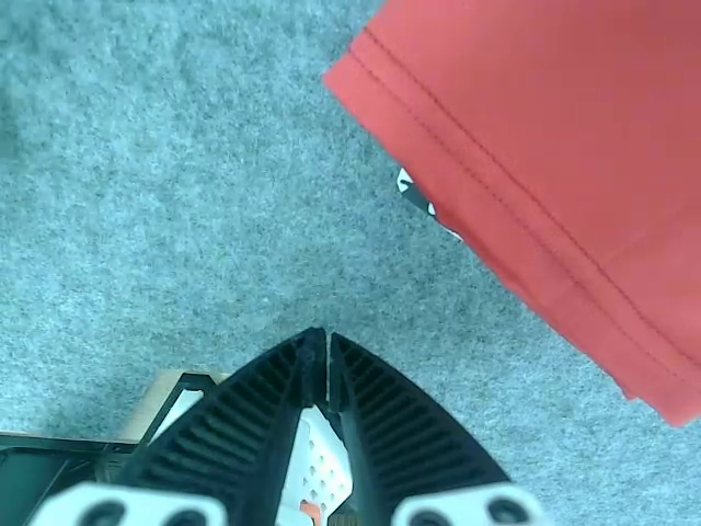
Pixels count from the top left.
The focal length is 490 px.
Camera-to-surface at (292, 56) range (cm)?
18.0 centimeters
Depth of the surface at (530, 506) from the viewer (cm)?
7.6 centimeters
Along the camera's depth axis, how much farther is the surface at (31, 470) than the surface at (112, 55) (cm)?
7.6 centimeters
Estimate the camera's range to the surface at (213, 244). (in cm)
21.3 centimeters
